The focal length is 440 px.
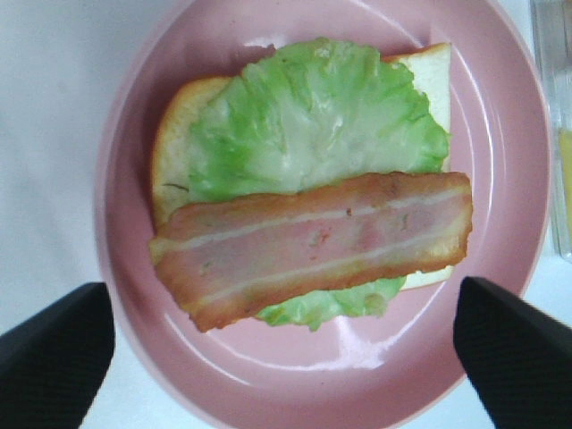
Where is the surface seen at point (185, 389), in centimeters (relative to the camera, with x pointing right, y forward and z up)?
(-3.7, 16.5, -7.2)

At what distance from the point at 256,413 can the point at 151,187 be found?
0.107m

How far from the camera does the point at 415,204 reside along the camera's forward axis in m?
0.184

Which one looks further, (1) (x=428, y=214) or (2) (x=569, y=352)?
(1) (x=428, y=214)

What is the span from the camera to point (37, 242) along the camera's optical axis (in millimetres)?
165

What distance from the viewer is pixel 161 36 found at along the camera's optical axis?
0.139m

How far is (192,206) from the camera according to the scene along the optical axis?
150 millimetres

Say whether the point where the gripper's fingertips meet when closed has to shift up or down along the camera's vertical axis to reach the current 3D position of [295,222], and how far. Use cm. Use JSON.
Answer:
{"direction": "up", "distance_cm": 2.1}

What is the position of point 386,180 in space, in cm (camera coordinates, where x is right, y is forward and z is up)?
(4.2, 17.9, 0.6)

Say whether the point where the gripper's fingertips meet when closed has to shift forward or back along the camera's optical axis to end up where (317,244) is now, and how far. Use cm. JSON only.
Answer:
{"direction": "forward", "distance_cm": 5.3}

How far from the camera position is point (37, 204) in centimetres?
16.3

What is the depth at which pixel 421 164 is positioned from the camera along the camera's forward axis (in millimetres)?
186

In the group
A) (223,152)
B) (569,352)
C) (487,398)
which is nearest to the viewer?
(569,352)

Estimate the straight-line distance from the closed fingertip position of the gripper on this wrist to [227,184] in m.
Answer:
0.053

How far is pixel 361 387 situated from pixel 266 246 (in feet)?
0.333

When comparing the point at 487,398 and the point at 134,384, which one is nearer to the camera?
the point at 487,398

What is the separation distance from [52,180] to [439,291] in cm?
18.8

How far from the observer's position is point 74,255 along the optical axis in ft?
0.562

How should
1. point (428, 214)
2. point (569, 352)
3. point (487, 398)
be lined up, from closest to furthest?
point (569, 352) < point (487, 398) < point (428, 214)

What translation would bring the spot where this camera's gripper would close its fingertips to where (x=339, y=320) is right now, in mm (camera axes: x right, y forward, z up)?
(27, 93, -29)

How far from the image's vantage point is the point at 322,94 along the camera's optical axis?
0.163m

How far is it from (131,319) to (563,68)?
24.7 cm

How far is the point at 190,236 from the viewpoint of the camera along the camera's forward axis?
0.500 ft

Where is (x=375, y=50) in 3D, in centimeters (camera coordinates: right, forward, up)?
(3.5, 17.0, 5.5)

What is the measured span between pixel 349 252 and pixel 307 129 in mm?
53

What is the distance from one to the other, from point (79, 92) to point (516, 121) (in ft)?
0.633

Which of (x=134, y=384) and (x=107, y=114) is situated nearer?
(x=107, y=114)
